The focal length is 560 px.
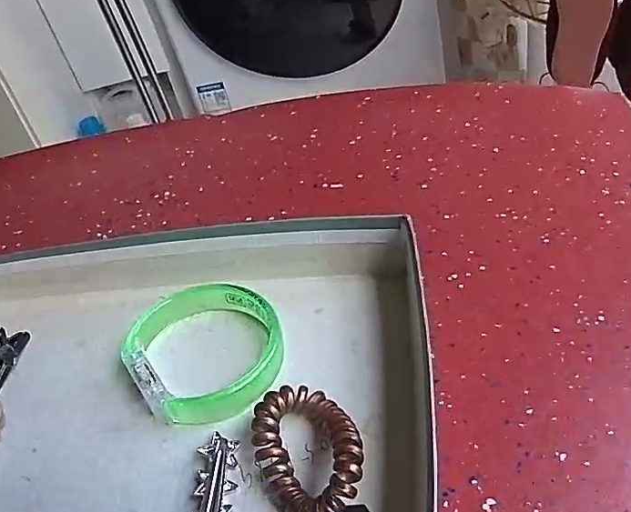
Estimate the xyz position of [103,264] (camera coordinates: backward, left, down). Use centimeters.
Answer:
(-29.0, 11.5, 0.3)

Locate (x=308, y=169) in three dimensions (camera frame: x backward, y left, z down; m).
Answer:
(-0.370, 0.003, -0.057)

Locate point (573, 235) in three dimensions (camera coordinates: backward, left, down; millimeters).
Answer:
(-294, -148, -18)

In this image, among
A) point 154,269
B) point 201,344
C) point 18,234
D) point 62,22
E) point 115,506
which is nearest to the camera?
point 115,506

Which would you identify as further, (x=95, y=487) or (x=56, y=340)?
(x=56, y=340)

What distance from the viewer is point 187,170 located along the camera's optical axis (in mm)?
394

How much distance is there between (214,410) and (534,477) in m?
0.135

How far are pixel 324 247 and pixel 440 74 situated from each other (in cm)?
114.2

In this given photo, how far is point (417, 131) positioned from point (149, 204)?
19.4 cm

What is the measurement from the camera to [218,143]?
418mm

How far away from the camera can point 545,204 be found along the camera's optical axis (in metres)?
0.316

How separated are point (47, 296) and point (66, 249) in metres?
0.039

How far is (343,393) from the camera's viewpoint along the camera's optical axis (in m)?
0.233

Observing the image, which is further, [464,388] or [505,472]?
[464,388]

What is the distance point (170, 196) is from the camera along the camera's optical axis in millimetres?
371

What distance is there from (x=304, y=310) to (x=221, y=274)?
0.164ft

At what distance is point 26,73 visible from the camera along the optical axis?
1.050 m

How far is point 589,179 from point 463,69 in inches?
41.66

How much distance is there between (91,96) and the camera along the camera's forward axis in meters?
1.320

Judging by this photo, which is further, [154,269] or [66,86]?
[66,86]

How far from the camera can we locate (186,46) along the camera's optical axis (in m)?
1.214

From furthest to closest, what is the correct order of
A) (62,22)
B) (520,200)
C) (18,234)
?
1. (62,22)
2. (18,234)
3. (520,200)

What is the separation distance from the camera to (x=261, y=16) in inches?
45.66
